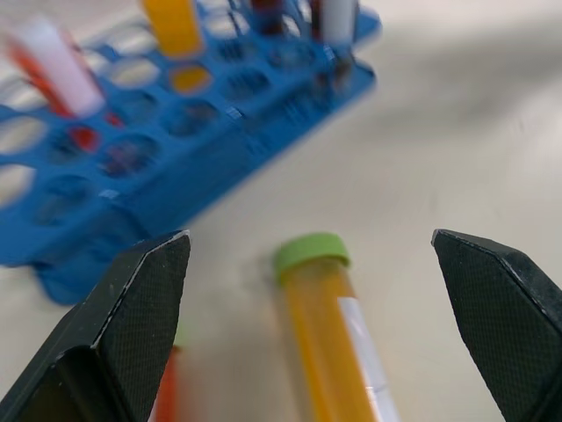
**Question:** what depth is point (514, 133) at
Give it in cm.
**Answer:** approx. 20.6 cm

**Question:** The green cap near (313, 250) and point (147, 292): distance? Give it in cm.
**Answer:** approx. 9.1 cm

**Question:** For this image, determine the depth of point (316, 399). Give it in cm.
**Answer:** approx. 13.0 cm

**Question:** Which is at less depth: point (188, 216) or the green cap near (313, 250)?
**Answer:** the green cap near (313, 250)

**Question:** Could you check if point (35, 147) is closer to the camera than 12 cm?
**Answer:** no

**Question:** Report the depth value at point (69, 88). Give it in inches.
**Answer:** approx. 7.6 in

